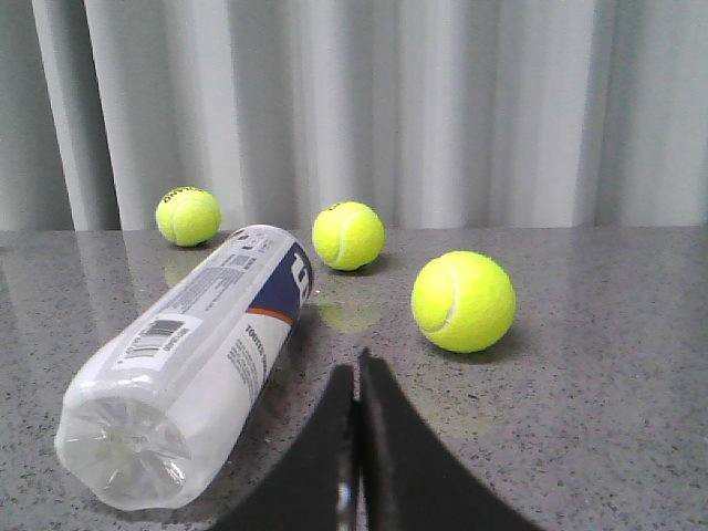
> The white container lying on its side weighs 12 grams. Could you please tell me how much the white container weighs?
The white container weighs 12 grams.
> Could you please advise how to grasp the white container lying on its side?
Grip it gently across its rounded sides near the middle, and keep it steady so that it doesn't roll.
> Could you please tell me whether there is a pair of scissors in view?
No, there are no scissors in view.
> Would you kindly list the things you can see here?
I can see three yellow-green tennis balls, a white container with a printed label lying on its side, a speckled grey surface, a grey ridged backdrop and the dark gripper at the bottom edge.
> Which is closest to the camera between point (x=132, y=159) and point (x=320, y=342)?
point (x=320, y=342)
